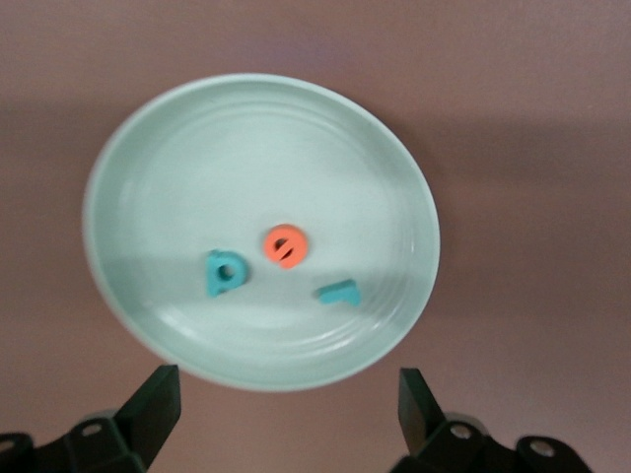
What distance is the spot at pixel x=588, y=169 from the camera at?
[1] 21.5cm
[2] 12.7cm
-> [1] 21.5cm
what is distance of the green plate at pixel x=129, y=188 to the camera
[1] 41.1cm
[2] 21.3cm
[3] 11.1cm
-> [2] 21.3cm
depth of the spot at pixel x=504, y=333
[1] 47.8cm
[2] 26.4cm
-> [2] 26.4cm
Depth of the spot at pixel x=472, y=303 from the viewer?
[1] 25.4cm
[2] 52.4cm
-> [1] 25.4cm
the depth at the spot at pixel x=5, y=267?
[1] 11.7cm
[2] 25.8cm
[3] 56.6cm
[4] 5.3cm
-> [2] 25.8cm
